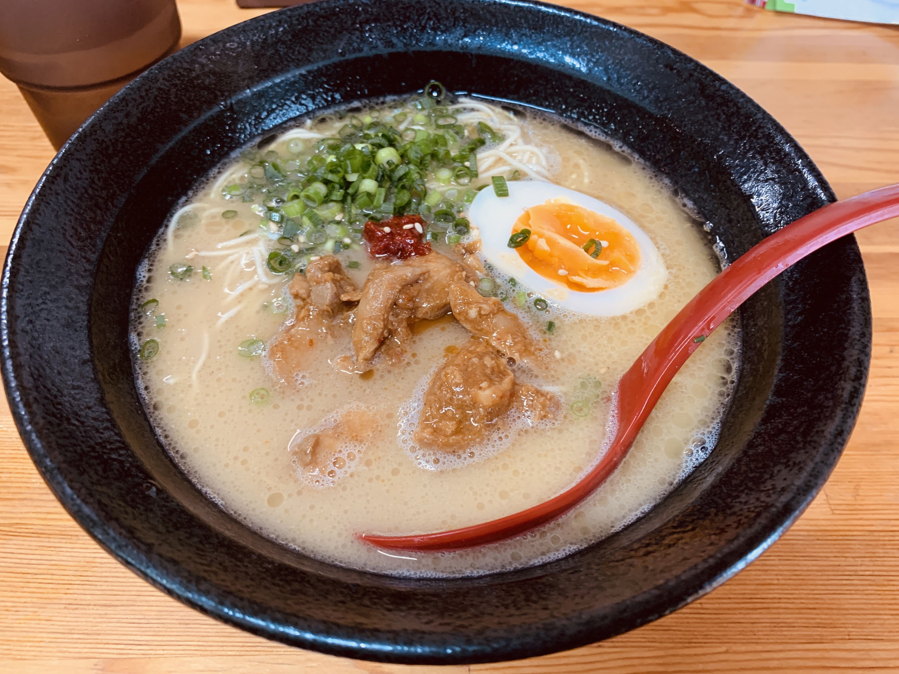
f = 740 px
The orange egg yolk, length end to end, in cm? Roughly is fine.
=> approximately 3 cm
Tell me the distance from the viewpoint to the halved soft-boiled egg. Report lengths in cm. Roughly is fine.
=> approximately 19 cm
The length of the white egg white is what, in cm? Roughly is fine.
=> approximately 5 cm
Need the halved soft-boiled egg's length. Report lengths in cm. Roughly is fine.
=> approximately 5 cm
